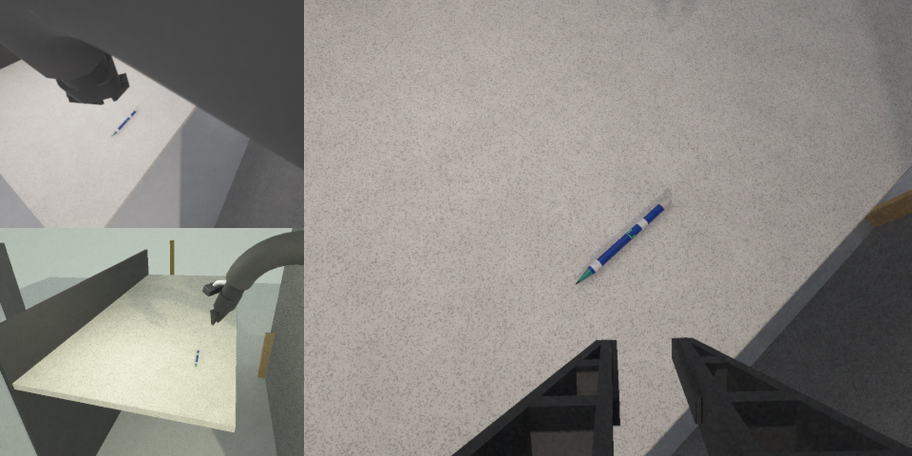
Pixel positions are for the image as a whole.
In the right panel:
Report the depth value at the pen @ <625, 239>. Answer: I'd estimate 13.1 inches.
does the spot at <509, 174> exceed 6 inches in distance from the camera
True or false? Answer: true
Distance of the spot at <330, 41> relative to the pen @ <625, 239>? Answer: Roughly 17.2 inches.
